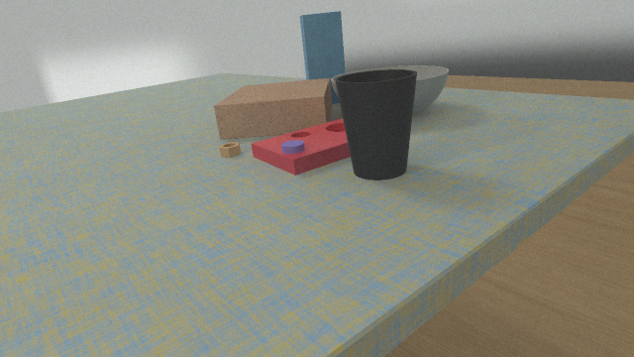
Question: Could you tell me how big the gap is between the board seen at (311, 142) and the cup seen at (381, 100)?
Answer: about 31 mm

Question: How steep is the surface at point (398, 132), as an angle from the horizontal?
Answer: about 83°

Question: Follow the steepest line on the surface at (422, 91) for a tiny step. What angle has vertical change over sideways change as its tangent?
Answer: about 69°

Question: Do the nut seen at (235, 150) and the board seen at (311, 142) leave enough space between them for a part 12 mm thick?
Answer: yes

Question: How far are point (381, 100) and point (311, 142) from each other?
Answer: about 149 mm

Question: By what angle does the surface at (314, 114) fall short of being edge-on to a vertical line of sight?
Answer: about 0°

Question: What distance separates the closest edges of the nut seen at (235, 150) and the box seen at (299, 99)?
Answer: about 69 mm

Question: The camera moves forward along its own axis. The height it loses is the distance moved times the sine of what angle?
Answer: about 21°

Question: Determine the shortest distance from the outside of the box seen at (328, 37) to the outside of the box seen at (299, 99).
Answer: about 8 mm

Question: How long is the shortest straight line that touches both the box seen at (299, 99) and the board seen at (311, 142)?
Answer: about 19 mm

